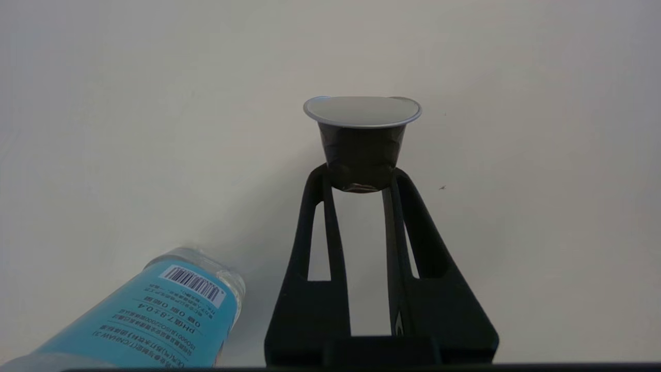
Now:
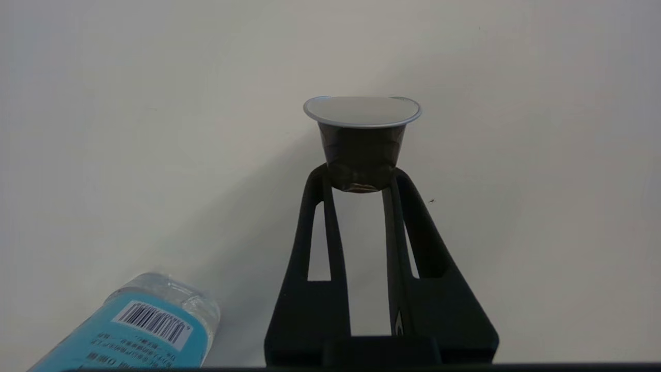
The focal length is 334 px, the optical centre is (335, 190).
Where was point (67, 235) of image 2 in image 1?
[111, 210]
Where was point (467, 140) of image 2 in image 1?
[471, 136]
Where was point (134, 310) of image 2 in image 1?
[176, 272]
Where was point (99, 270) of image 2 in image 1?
[137, 243]
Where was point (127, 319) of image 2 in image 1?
[171, 277]
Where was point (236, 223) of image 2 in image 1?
[265, 204]
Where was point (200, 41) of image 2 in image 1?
[244, 42]
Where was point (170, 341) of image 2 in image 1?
[209, 299]
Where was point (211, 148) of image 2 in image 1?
[247, 135]
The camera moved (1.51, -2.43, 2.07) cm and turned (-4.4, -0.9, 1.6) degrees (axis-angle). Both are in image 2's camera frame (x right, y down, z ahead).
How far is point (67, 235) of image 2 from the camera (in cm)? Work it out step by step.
In image 1: (111, 210)
Lens distortion: small
Without the rotation = (111, 210) rotated by (4.4, 0.9, -1.6) degrees = (119, 190)
Disparity in x = 119 − 67 = 52 px
Pixels from centre = 119 − 335 = -216 px
Depth = (focal length × move right − pixels from centre × move ahead) ÷ disparity = (334 × 1.51 − (-216) × 2.07) ÷ 52 = (504.34 − (-447.12)) ÷ 52 = 951.46 ÷ 52 = 18.3 cm
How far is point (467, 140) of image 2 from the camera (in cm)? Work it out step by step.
In image 1: (471, 136)
Lens distortion: small
Without the rotation = (471, 136) rotated by (4.4, 0.9, -1.6) degrees = (477, 105)
Disparity in y = 105 − 140 = -35 px
Pixels from centre = 105 − 190 = -85 px
Depth = (focal length × move down − pixels from centre × move ahead) ÷ disparity = (334 × (-2.43) − (-85) × 2.07) ÷ (-35) = (-811.62 − (-175.95)) ÷ (-35) = -635.67 ÷ (-35) = 18.2 cm
